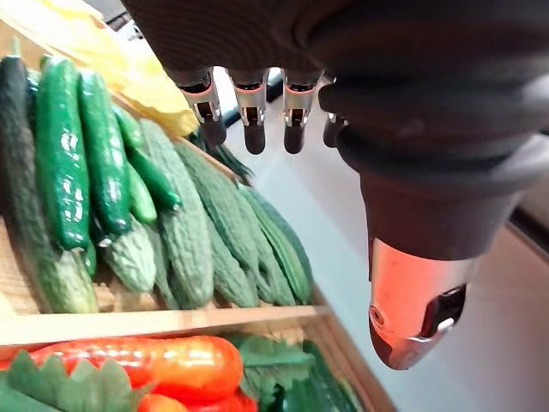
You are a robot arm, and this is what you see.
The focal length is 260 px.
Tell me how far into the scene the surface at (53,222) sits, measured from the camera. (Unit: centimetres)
Roughly 17.5 cm from the viewpoint.
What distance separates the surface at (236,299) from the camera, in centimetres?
30.8 cm, roughly.
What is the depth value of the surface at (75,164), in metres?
The camera is 0.193 m from the surface at (75,164).
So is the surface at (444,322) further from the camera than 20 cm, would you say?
no
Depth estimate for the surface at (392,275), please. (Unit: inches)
It's about 3.7 in away.
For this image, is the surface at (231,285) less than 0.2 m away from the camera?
no
